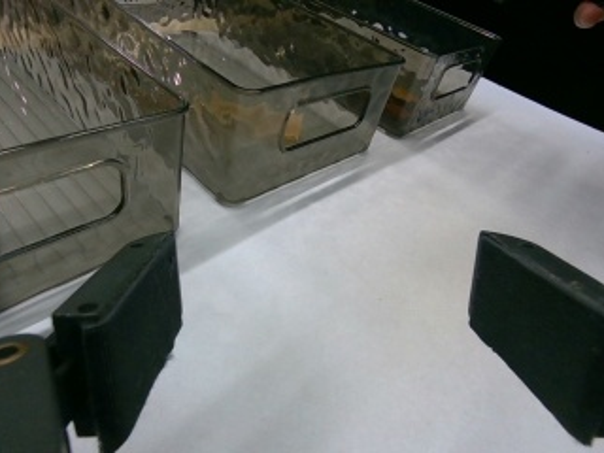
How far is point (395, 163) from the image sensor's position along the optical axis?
33.9cm

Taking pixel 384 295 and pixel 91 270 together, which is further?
pixel 384 295

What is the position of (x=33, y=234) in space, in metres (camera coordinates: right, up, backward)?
(-0.127, -0.004, -0.189)

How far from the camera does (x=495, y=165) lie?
37.7 cm

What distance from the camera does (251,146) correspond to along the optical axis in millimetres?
228

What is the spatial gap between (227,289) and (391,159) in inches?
7.75

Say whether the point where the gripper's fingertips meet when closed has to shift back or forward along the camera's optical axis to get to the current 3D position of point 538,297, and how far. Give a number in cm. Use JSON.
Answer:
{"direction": "back", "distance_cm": 3.6}

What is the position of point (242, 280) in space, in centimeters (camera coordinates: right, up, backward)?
(-3.1, -2.8, -21.2)

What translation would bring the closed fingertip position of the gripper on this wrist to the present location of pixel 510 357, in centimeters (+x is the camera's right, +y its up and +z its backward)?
(3.7, -2.0, 2.8)

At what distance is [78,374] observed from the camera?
6.6 centimetres

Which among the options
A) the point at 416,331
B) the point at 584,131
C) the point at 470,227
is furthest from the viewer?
the point at 584,131

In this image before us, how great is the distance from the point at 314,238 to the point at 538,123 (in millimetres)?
381

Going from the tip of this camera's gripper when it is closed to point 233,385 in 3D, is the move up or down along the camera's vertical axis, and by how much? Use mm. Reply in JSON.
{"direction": "down", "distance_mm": 59}

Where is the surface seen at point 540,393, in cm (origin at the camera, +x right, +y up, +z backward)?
(4.6, -3.2, -7.9)

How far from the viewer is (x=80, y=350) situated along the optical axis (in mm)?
64

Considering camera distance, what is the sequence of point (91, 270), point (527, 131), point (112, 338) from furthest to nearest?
point (527, 131)
point (91, 270)
point (112, 338)

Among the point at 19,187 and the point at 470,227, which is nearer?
the point at 19,187

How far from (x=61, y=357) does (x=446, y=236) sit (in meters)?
0.26

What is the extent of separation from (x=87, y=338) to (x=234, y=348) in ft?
0.41

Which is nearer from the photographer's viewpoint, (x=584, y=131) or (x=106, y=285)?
(x=106, y=285)

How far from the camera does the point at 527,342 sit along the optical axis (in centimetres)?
8.1

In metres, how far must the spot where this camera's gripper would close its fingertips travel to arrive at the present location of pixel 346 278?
0.12

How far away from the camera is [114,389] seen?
67 mm

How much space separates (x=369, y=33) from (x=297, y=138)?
0.14 meters

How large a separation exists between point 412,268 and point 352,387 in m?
0.09

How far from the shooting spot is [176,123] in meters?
0.18

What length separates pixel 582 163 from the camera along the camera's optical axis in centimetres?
42.5
